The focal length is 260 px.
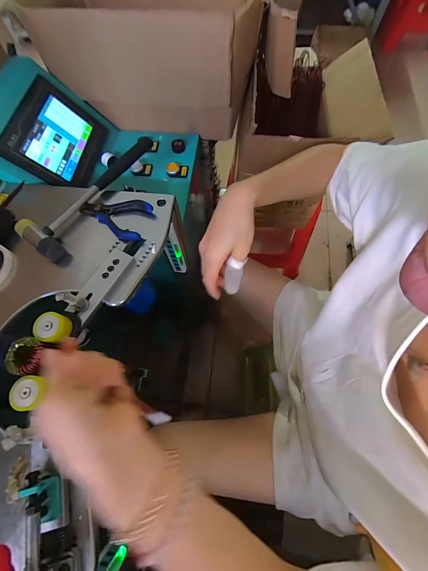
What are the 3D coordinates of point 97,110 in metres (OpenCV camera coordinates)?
(-0.263, -0.393, 0.555)

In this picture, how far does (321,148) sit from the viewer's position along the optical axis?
382 mm

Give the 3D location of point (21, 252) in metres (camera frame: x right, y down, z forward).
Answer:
(-0.302, -0.051, 0.388)

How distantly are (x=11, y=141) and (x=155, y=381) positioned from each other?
812 mm

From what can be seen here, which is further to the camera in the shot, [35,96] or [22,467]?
[35,96]

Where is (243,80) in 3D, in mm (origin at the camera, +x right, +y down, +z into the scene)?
(59, -418, 512)

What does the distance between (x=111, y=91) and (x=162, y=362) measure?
83.1cm

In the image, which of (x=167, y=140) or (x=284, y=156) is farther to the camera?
(x=167, y=140)

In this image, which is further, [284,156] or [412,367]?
[284,156]

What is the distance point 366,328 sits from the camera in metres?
0.31

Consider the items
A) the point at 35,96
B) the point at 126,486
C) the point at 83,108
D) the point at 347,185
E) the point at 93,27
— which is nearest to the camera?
the point at 126,486

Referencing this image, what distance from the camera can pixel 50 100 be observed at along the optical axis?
0.47 m

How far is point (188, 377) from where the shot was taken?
993 mm

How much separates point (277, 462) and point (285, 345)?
8.79 inches

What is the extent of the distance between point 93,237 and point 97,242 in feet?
0.04

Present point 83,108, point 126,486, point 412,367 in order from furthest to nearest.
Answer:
point 83,108
point 412,367
point 126,486

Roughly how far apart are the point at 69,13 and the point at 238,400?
1.13m

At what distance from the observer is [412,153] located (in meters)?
0.26

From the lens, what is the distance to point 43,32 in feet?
1.40

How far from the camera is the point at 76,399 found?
8.02 inches

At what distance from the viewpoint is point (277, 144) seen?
1.513ft

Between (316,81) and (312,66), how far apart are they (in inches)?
2.25

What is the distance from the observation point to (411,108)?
1207mm
